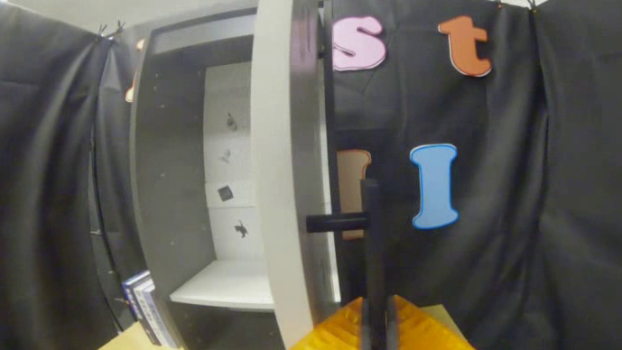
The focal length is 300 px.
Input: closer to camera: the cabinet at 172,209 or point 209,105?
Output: The cabinet at 172,209
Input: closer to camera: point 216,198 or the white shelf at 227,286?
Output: The white shelf at 227,286
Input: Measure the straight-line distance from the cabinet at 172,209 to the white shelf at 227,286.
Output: ~22 centimetres
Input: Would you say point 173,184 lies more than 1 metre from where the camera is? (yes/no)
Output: No
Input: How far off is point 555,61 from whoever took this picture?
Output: ~70 centimetres
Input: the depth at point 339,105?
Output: ~88 centimetres
